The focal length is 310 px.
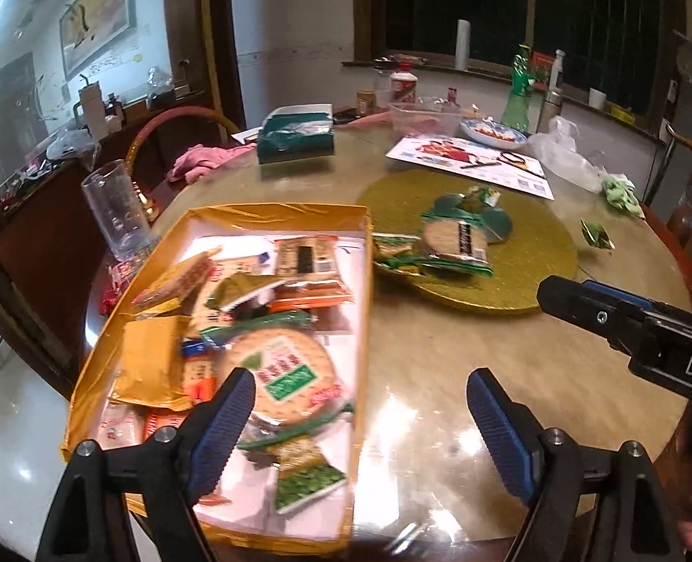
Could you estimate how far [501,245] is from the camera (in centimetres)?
35.6

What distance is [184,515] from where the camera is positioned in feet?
0.148

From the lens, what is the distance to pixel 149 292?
234mm

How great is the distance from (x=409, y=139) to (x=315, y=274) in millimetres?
499

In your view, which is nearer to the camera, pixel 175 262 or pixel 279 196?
pixel 175 262

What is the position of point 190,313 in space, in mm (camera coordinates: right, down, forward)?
(-134, 27, 241)

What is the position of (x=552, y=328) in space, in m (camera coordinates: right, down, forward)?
(0.229, 0.051, 0.286)

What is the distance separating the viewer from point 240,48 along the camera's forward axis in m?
1.468

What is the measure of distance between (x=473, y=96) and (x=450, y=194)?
1354mm

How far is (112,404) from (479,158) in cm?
67.6

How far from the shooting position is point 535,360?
26.0 cm

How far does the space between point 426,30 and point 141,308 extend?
1.803m

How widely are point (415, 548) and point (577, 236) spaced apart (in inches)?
19.43

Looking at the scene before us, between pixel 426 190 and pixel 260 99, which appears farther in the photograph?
pixel 260 99

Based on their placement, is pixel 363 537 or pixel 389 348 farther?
pixel 389 348

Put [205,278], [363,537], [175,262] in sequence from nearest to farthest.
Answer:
[363,537], [205,278], [175,262]

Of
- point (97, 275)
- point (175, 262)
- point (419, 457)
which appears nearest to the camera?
point (419, 457)

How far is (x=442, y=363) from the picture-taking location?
0.878 feet

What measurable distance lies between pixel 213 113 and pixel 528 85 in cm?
139.3

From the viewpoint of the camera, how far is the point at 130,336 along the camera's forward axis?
18.9 cm

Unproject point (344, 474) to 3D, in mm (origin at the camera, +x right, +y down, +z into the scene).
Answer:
(-2, 121, 168)

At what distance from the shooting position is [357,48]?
4.362 feet

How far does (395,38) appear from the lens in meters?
1.321
